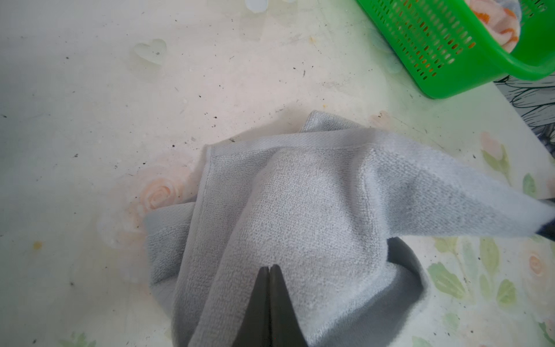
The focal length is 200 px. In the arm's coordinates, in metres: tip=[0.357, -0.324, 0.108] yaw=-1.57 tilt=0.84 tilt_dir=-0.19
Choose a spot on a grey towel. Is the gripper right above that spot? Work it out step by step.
Grey towel: at (315, 210)
Going straight down, the gripper lands at: (247, 262)
Error right in the picture ~ 0.035 m
Error up in the picture ~ 0.035 m
Picture right, in the arm's axes = (cos(yaw), sin(yaw)) = (cos(-1.57), sin(-1.57)) = (0.001, -1.000)
Picture up, in the arm's axes = (-sin(yaw), cos(yaw)) = (1.000, 0.001)
Move = error right * picture right + error up * picture up = 0.035 * (0.001, -1.000) + 0.035 * (1.000, 0.001) = (0.035, -0.035) m
Goal = tip + move = (0.357, -0.324) + (0.035, -0.035) = (0.392, -0.359) m
Length of the move = sqrt(0.035**2 + (-0.035)**2) = 0.049 m
Lined up (within 0.02 m)? 0.049 >= 0.02, so no
